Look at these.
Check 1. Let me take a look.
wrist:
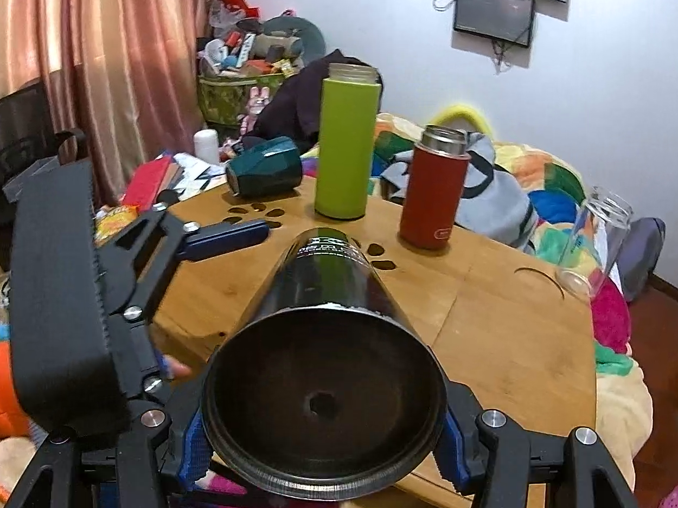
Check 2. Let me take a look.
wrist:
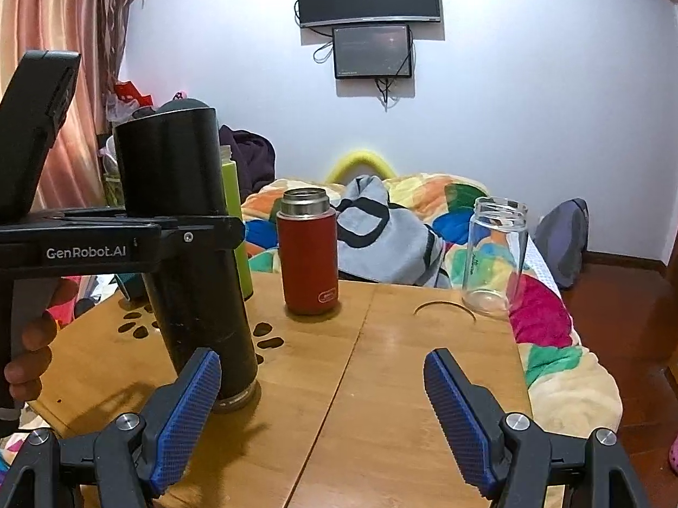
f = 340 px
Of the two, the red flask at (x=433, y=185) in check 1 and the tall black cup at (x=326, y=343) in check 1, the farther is the red flask.
